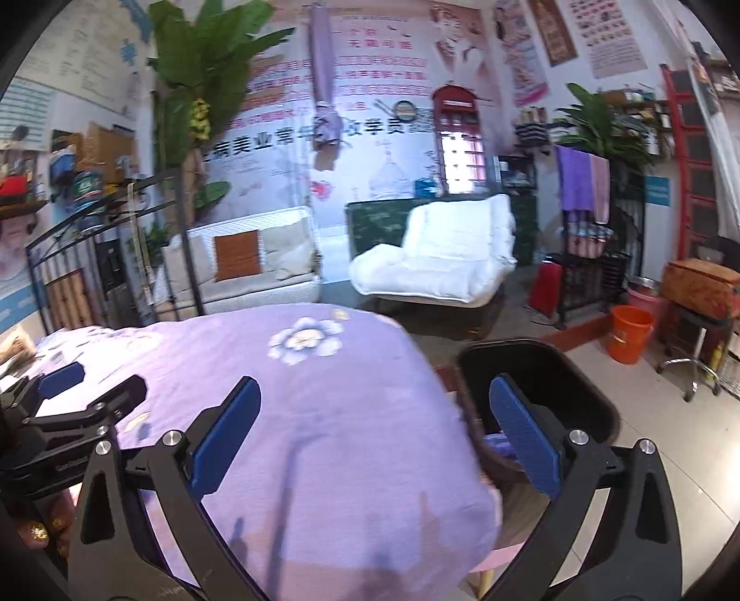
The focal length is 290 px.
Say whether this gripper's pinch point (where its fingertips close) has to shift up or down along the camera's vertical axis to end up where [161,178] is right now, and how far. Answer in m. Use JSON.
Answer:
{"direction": "up", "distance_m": 0.487}

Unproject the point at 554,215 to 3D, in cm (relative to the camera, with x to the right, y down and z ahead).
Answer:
(173.2, -82.2, 228.5)

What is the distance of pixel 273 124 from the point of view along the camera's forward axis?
2.21m

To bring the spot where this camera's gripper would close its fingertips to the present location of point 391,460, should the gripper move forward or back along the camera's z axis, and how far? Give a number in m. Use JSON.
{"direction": "forward", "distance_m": 0.091}

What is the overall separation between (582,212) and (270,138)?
8.465 feet

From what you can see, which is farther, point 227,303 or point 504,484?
point 227,303

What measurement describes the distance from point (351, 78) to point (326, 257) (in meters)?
1.87

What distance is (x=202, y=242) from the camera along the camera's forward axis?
5.758ft

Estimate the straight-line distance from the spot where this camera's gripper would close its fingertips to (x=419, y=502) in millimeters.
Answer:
131

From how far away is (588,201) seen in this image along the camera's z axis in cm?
112.0

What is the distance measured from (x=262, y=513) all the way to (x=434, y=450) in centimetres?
15.9

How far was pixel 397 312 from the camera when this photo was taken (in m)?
1.76

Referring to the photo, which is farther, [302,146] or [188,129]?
[302,146]

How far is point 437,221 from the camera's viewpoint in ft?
6.33

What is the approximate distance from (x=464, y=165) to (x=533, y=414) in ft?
9.87

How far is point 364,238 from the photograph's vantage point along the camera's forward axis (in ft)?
7.58

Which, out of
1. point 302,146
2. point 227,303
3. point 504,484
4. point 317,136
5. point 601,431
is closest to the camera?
point 504,484

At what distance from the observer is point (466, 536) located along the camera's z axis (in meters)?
0.15

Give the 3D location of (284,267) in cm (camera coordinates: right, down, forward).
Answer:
(-52.2, -18.8, 157.9)

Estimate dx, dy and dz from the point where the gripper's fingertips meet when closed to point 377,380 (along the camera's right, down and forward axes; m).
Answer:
(0.002, 0.064, 0.218)

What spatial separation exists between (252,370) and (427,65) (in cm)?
328.8

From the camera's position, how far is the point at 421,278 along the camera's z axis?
4.325 ft

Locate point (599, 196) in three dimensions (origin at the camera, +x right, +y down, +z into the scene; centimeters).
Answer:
(122.2, -56.8, 112.4)

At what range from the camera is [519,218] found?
8.048 feet

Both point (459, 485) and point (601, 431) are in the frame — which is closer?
point (459, 485)

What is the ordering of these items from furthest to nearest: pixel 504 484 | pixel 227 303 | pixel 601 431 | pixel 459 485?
pixel 227 303 > pixel 601 431 > pixel 504 484 > pixel 459 485

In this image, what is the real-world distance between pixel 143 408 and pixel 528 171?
3.25 meters
